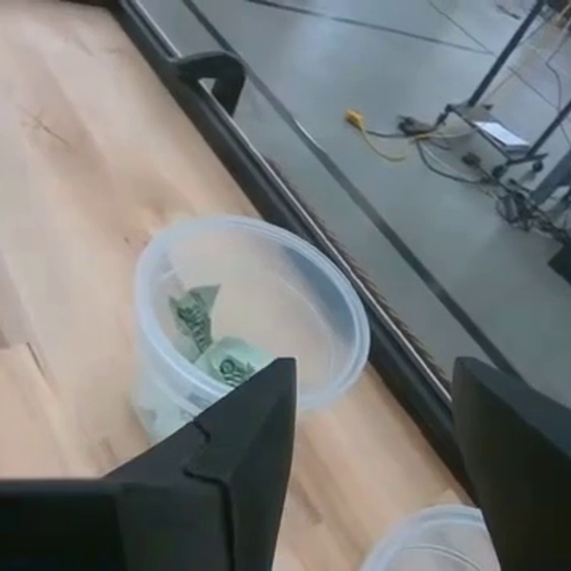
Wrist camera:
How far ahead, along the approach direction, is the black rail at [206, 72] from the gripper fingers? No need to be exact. 41 centimetres forward.
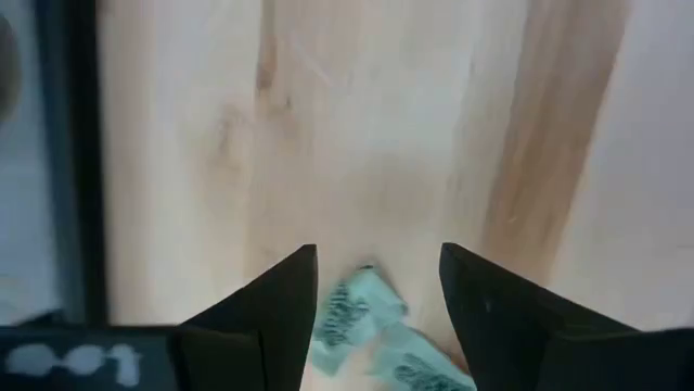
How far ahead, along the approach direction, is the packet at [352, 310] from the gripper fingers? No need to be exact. 3 centimetres forward.
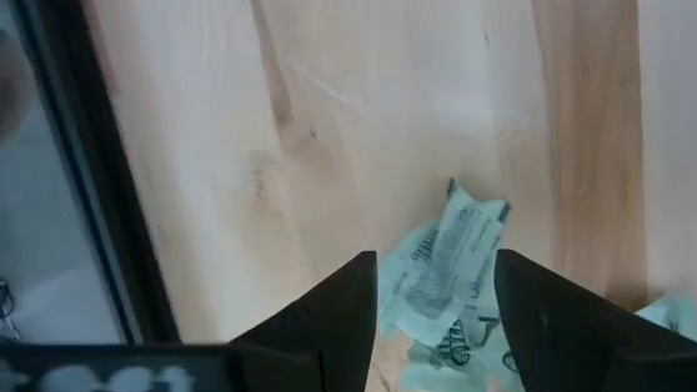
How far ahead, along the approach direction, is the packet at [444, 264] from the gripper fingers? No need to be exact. 2 centimetres forward.
